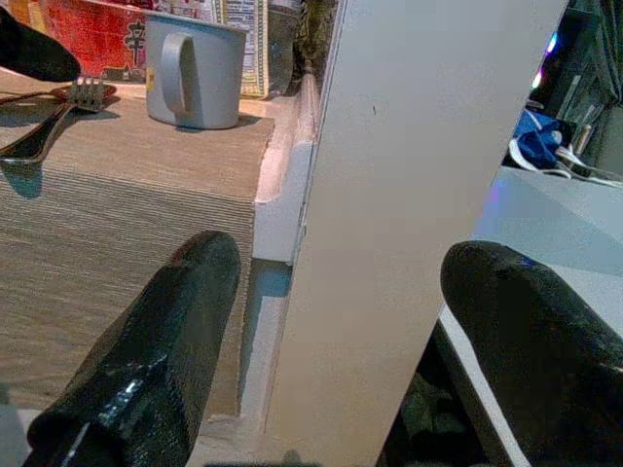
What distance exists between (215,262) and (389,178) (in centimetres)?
13.0

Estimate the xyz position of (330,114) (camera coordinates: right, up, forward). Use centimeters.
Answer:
(0.8, 5.3, 18.3)

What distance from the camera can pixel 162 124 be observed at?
0.310 metres

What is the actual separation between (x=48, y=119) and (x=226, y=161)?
0.121m

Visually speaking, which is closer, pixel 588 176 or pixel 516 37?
pixel 516 37

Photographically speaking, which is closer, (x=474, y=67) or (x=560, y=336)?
(x=560, y=336)

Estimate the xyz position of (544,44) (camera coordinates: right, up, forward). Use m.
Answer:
(0.101, 0.079, 0.170)

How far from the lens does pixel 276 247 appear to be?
8.42 inches

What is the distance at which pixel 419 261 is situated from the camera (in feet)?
0.711

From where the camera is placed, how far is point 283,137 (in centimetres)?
31.4

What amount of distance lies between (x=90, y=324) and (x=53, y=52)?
0.561 ft

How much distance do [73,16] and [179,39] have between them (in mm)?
241

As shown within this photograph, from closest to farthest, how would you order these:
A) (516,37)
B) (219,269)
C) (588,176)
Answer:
(219,269), (516,37), (588,176)

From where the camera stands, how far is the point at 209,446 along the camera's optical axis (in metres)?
0.301

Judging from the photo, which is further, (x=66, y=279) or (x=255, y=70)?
(x=255, y=70)

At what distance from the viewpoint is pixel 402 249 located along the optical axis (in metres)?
0.214

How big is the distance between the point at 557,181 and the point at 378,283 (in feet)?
2.449

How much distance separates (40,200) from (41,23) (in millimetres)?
434

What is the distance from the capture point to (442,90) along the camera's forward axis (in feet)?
0.583

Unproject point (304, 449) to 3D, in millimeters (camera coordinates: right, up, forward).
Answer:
(-6, -167, 292)

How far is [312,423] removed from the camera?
279mm

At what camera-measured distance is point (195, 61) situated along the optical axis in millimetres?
289

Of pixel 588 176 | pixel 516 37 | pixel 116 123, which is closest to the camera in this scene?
pixel 516 37
